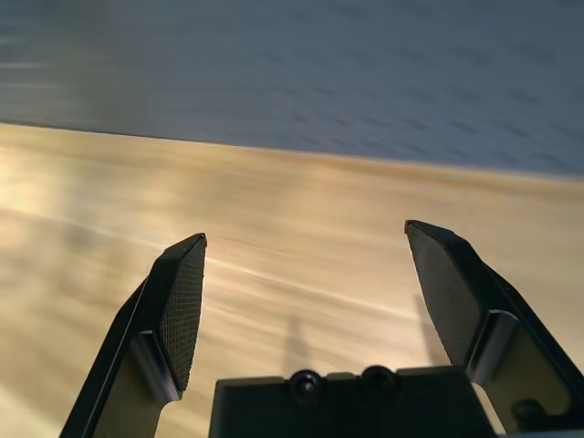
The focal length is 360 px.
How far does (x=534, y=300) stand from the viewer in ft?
0.663
